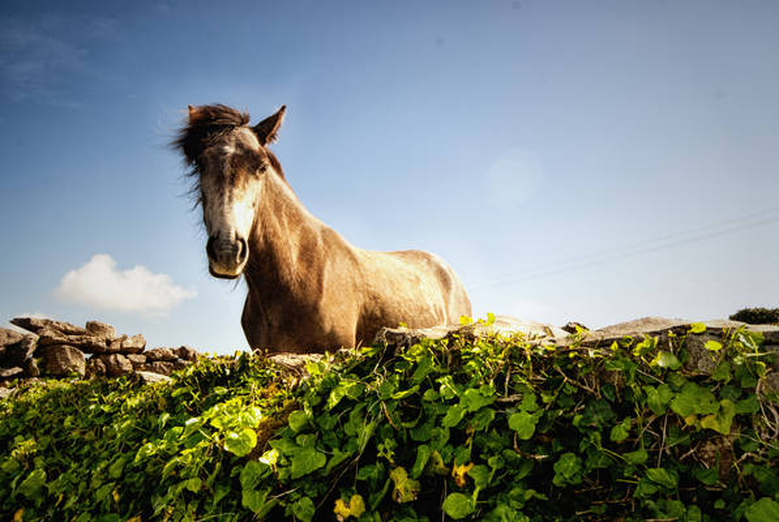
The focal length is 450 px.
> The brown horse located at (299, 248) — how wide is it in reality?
0.48 m.
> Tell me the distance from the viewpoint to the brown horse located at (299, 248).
1.75 m.
